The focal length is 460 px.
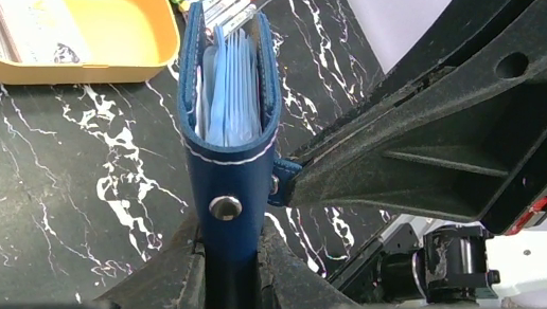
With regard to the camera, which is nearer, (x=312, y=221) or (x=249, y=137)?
(x=249, y=137)

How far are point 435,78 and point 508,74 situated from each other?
0.071 feet

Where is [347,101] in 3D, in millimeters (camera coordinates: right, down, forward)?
(106, -77, 679)

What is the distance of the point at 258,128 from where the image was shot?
9.8 centimetres

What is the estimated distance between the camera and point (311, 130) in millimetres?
605

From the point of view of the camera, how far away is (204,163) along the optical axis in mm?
91

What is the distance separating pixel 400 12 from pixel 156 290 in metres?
0.760

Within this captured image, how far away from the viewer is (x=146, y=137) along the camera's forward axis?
435 millimetres

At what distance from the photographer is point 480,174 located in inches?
6.90

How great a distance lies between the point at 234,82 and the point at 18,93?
1.079 ft

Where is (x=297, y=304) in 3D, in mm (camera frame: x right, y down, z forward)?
(4, 25, 76)

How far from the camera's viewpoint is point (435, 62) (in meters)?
0.157

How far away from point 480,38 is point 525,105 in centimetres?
2.8

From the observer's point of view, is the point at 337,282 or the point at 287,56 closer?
the point at 337,282

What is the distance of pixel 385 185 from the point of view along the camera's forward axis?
0.555 ft

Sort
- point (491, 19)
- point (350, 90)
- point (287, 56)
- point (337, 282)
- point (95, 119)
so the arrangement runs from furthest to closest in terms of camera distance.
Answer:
point (350, 90) > point (287, 56) > point (337, 282) > point (95, 119) > point (491, 19)

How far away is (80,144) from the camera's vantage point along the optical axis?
38.9 cm

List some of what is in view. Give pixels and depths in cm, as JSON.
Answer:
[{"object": "orange oval tray", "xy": [64, 72], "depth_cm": 36.4}, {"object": "credit cards", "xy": [34, 18], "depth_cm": 36.9}, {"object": "holder", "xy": [228, 151], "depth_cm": 8.8}]
